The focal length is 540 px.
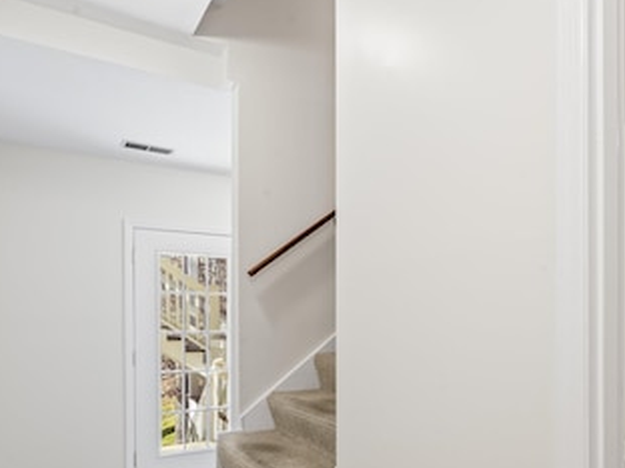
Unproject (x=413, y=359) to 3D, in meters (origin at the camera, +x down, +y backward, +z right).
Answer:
(0.31, -1.30, 0.25)

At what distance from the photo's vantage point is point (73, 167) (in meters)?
4.04

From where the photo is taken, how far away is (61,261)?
12.9ft

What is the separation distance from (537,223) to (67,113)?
296 centimetres

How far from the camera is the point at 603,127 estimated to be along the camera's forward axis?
2.98ft

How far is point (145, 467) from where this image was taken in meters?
3.93

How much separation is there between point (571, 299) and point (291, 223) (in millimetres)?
2090

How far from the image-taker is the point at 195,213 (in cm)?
437

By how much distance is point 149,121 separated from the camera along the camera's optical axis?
3360 mm

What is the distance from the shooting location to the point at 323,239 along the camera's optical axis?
2.98m

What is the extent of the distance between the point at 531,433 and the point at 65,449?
3.61 meters

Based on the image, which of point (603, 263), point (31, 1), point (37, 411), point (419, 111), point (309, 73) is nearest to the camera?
point (603, 263)

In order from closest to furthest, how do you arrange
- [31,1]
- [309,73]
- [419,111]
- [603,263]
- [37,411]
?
[603,263]
[419,111]
[31,1]
[309,73]
[37,411]

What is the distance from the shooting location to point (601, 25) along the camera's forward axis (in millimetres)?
930

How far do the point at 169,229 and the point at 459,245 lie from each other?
336 cm

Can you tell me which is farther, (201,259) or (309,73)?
(201,259)

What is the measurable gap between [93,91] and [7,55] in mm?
390

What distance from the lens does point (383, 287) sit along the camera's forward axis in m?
1.46

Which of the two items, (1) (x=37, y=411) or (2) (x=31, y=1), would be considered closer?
(2) (x=31, y=1)

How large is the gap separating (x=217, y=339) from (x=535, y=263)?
11.7 ft

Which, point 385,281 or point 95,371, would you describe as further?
point 95,371

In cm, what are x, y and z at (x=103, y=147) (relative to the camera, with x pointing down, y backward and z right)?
(-53, -388, -130)

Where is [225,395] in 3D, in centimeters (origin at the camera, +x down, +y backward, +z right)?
(125, -421, -64)
